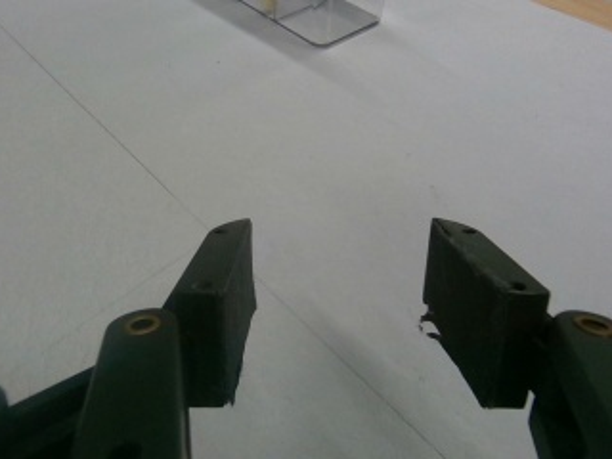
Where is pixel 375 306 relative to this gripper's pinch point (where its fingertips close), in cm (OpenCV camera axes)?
(1.7, 2.2, 3.9)

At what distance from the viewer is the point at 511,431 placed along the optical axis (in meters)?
0.128

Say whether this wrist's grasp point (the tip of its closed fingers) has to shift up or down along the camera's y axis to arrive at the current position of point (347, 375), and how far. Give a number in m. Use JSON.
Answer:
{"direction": "down", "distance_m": 0.042}

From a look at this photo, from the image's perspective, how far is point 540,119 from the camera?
0.222m

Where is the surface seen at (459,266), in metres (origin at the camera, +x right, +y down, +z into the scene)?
(0.031, 0.008, 0.085)

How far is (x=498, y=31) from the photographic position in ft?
0.907

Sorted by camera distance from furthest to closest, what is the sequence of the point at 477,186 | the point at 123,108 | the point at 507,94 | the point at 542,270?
the point at 507,94 > the point at 123,108 > the point at 477,186 > the point at 542,270

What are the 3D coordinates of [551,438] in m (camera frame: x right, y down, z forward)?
(0.038, 0.033, 0.064)

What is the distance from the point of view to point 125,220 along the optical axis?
17.0cm

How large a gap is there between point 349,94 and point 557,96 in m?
0.120

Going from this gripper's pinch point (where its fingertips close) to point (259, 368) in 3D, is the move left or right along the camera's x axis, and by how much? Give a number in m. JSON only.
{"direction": "left", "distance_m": 0.024}

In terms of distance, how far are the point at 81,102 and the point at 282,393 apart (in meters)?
0.181

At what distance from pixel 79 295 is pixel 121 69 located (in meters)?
0.143

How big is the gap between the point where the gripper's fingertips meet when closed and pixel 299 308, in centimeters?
4.5

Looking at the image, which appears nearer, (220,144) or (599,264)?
(599,264)

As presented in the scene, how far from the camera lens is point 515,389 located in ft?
0.240

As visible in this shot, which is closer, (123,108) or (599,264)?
(599,264)

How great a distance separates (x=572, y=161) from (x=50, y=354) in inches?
9.35

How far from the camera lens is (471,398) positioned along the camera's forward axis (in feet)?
0.439

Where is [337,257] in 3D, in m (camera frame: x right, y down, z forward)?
(0.012, 0.011, 0.164)

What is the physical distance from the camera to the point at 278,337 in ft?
0.470

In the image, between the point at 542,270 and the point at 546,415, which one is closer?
the point at 546,415

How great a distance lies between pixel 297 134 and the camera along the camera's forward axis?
206 mm

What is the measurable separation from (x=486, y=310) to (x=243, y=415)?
85 millimetres

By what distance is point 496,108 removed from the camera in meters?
0.226

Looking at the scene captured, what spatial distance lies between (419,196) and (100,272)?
13.5 cm

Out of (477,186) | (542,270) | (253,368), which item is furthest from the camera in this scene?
(477,186)
